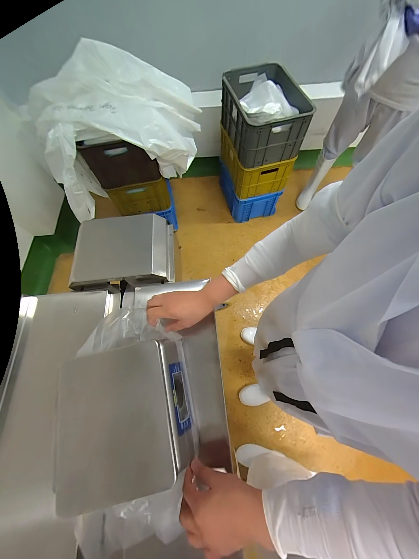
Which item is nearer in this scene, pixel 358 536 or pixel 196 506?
pixel 358 536

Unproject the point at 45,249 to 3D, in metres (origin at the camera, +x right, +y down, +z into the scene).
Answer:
(-1.272, -0.231, 1.525)

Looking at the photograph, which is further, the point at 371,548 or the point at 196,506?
the point at 196,506

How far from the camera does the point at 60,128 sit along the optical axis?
0.849m

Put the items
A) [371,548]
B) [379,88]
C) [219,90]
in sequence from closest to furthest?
1. [371,548]
2. [379,88]
3. [219,90]

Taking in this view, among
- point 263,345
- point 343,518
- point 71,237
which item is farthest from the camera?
point 71,237

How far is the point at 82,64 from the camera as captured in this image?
0.826 meters

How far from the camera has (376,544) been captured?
21.8 cm

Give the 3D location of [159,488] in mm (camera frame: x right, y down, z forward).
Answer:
(-76, 318, 299)

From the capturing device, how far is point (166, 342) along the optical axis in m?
0.424

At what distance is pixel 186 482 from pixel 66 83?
1399mm

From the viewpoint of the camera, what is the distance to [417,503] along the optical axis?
0.229 m

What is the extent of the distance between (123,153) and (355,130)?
1.376 meters

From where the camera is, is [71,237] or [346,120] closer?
[346,120]

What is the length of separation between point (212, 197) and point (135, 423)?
1.707 meters

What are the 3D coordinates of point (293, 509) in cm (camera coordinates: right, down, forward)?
(11.1, 30.1, 25.8)

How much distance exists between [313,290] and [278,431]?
1.176 meters

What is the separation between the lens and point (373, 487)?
26.0cm

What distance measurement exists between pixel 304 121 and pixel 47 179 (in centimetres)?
154.4

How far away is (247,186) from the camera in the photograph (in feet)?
4.178

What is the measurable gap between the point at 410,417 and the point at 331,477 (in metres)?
0.213

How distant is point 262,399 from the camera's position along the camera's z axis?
1.062m

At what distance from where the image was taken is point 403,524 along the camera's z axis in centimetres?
22.3
